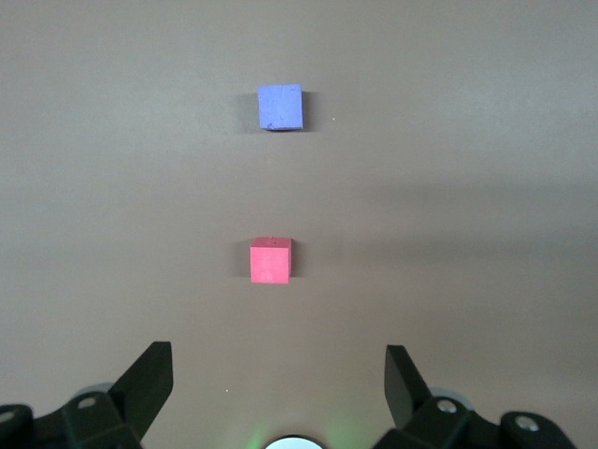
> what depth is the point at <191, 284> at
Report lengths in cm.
63.9 centimetres
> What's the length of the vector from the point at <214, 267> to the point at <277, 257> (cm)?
13.5 centimetres
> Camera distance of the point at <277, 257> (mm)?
565 millimetres
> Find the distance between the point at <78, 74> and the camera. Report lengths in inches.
22.3 inches
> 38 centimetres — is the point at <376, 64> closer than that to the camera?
No
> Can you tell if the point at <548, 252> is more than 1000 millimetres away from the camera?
No
